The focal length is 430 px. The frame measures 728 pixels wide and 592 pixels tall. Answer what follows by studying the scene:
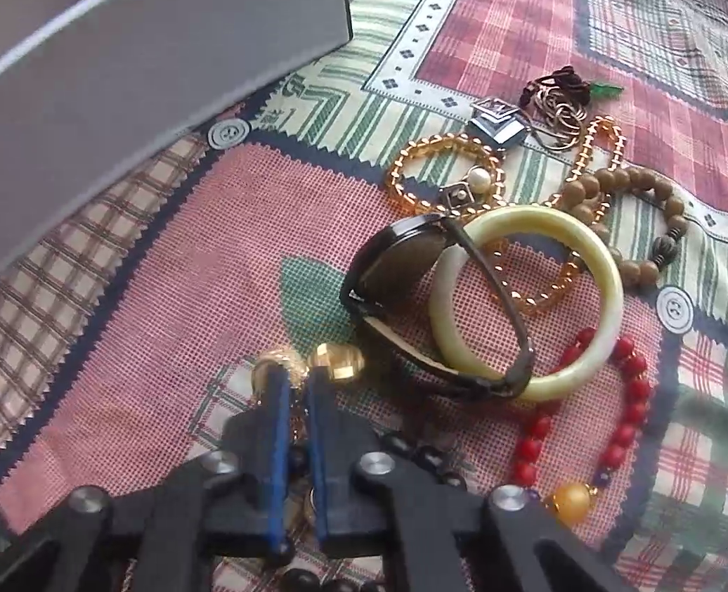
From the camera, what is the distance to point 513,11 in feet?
0.828

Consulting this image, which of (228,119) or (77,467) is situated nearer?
(77,467)

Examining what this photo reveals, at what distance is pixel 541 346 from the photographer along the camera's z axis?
0.165 meters

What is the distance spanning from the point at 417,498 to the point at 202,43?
0.696 feet

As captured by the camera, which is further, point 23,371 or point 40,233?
point 40,233

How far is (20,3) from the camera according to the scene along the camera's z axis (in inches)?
10.03

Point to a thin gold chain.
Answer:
(295, 423)

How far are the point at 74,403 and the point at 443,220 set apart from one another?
176 mm

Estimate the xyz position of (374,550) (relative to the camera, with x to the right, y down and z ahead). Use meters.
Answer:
(0.004, 0.048, 0.072)

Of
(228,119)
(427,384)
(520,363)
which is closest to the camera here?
(520,363)

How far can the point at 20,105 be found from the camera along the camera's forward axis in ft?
0.431

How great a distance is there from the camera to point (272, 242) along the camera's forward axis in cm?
18.9

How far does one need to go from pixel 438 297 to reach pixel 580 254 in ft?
0.204

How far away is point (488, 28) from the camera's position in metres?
0.243

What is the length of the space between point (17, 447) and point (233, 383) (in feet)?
0.383

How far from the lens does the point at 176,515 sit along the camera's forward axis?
0.062m

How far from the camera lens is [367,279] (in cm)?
15.0

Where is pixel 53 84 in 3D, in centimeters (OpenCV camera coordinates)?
(-13.5, -9.3, 13.7)
